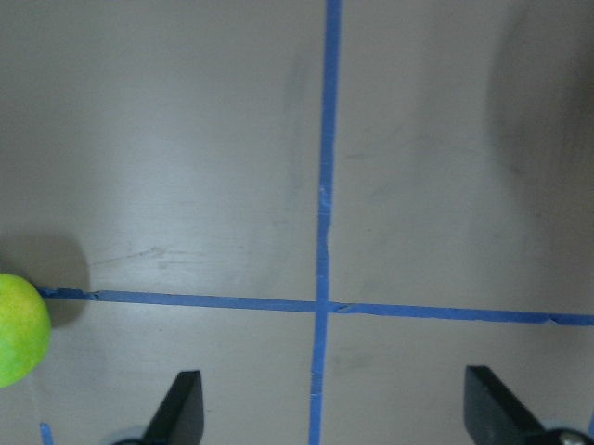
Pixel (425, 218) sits 0.31 metres from the camera.
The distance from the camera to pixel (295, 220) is 0.31 metres.
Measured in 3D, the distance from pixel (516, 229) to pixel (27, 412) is 0.44 metres.
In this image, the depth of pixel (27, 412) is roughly 0.39 metres.
